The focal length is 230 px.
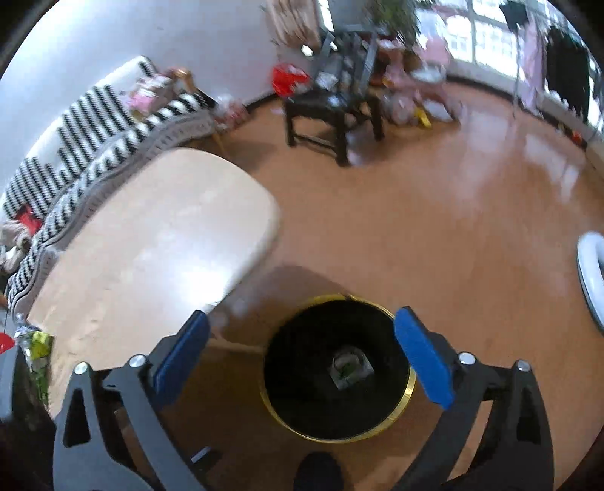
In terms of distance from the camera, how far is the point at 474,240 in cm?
63.9

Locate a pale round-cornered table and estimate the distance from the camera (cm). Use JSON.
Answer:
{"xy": [151, 246], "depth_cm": 27.4}

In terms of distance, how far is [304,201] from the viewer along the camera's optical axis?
2.994 ft

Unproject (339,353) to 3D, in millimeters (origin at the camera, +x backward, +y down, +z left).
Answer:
(-510, 253, -89)

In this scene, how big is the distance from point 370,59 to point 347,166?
1.843ft

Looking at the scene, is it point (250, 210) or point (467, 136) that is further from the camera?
point (467, 136)

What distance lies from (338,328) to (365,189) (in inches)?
23.51

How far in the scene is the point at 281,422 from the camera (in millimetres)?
263

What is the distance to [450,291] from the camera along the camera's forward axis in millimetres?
566

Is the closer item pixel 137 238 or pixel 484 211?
pixel 137 238

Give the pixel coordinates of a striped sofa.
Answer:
(94,125)

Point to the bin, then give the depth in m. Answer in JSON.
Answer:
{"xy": [410, 385], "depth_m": 0.265}

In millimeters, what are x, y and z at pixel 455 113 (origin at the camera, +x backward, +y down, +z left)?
(-1118, -911, -1037)

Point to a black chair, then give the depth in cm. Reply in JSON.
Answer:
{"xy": [332, 110], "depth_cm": 83.4}

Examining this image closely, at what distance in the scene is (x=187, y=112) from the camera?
2.708 ft

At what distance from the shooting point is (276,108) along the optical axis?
1.709m

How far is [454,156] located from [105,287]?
135.5cm

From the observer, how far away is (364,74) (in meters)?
0.811

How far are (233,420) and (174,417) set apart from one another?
0.710 ft

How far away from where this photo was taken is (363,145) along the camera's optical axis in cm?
107.9

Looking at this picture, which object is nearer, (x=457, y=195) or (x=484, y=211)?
(x=484, y=211)
